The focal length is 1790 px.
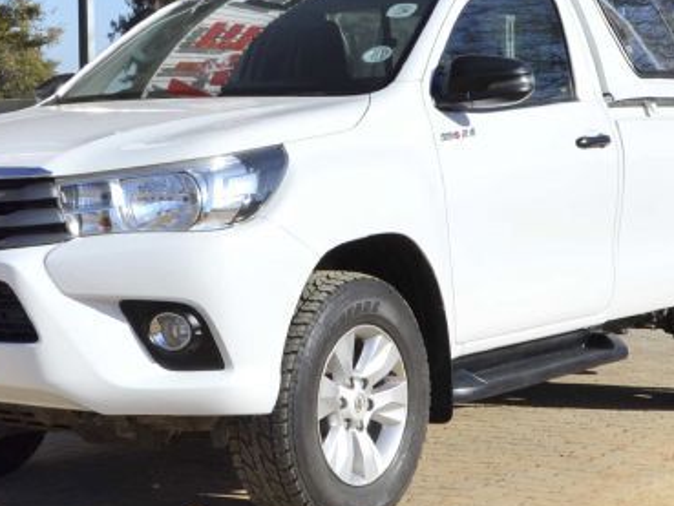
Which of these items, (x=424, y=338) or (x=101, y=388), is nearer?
(x=101, y=388)

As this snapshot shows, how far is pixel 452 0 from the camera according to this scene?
22.6 ft

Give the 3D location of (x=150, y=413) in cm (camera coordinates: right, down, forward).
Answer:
(-59, 51, 560)

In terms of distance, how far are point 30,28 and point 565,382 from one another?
1724 inches

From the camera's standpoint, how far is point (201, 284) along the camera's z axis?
549 centimetres

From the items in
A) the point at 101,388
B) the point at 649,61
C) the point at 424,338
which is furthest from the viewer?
the point at 649,61

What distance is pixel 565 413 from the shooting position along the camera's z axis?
28.7 ft

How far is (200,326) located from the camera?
5.54 meters

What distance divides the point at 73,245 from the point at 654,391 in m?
4.68

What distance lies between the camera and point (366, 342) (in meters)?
6.10

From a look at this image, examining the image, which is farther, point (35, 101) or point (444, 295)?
point (35, 101)

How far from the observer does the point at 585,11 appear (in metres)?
7.60

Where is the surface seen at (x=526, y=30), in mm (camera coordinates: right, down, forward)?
(771, -906, 7312)

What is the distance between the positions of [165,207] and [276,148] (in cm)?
44

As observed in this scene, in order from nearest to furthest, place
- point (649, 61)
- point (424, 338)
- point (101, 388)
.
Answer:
1. point (101, 388)
2. point (424, 338)
3. point (649, 61)

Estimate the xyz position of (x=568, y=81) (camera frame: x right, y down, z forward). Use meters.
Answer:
(0.95, -0.70, 7.38)

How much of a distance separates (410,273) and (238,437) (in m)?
1.04

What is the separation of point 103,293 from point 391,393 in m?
1.20

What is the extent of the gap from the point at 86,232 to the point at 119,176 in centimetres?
21

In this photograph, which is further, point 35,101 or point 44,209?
point 35,101

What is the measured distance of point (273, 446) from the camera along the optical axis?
18.8 ft

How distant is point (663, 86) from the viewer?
311 inches

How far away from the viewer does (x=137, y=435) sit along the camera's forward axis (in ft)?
19.2
